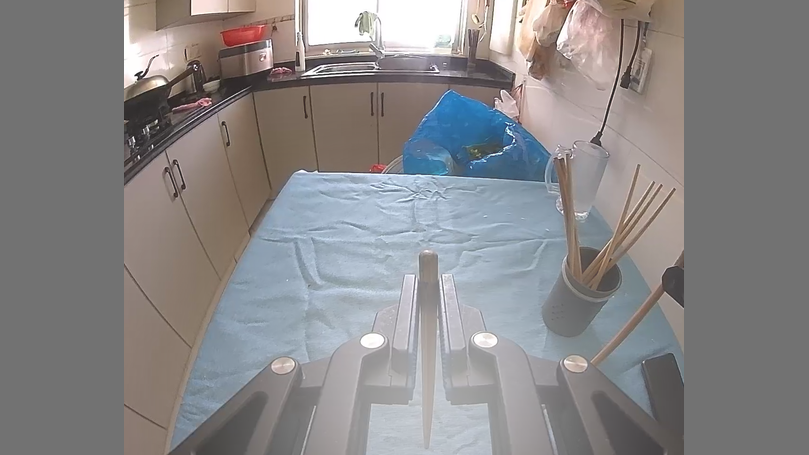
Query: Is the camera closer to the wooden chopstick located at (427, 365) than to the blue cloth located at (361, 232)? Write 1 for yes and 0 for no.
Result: 1
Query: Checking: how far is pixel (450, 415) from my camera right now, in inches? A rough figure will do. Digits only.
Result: 10
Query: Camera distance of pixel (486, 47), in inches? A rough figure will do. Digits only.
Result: 63
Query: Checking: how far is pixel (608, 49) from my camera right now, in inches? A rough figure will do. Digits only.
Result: 20
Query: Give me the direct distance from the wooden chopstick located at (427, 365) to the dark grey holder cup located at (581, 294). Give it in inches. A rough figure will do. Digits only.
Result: 10
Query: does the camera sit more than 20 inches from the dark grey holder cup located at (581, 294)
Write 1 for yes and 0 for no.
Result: 0
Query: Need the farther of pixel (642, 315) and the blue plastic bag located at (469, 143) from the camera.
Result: blue plastic bag located at (469, 143)
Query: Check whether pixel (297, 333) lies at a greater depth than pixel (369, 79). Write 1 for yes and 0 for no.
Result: 0
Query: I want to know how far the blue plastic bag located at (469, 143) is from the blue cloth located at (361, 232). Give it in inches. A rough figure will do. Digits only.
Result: 22
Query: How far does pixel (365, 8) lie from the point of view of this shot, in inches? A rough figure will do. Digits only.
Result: 63
